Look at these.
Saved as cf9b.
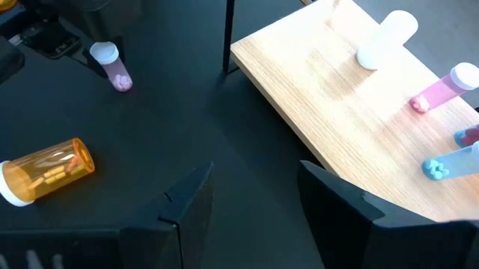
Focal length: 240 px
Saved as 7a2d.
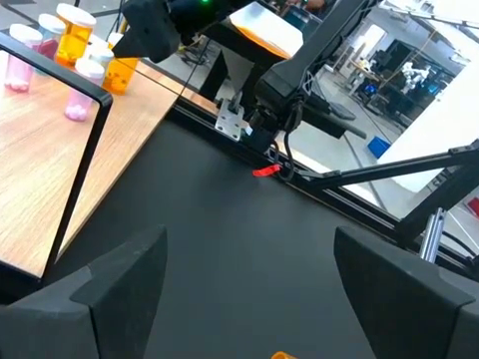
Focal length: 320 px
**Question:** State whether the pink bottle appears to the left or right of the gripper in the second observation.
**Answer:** left

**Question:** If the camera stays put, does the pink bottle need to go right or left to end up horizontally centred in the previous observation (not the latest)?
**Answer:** left

